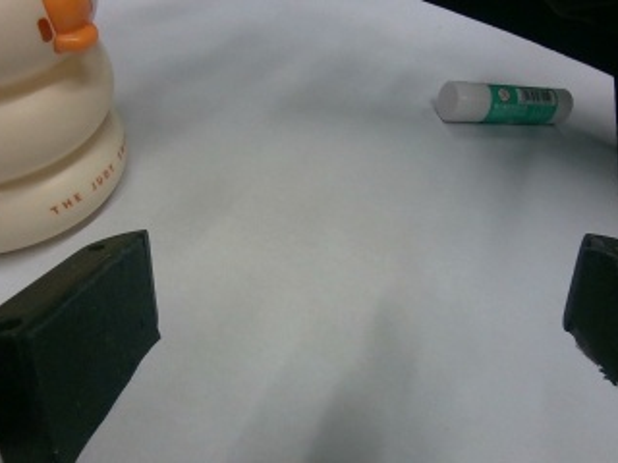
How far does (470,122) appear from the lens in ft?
0.93

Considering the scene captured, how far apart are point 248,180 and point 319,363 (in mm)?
101

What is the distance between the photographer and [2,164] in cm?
13.3

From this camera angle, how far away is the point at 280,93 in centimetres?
27.2

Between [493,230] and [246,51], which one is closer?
[493,230]

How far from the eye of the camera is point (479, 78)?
33.9 centimetres

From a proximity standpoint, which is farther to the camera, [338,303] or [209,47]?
[209,47]

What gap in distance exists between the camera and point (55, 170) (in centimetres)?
15.1

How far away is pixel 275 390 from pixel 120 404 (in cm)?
5.0

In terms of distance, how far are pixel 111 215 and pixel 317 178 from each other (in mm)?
102

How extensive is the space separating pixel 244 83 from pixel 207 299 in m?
0.16

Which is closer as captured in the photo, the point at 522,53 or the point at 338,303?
the point at 338,303

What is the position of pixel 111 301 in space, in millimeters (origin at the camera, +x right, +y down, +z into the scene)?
(-32, 12, 69)

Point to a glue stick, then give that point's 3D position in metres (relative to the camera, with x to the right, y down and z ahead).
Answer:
[505, 103], at (0.132, -0.086, 0.277)

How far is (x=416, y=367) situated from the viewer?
16.2 cm

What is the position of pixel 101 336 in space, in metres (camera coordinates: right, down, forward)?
(-0.033, 0.017, 0.067)

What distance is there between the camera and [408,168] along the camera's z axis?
0.800 ft

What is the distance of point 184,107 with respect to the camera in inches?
9.67
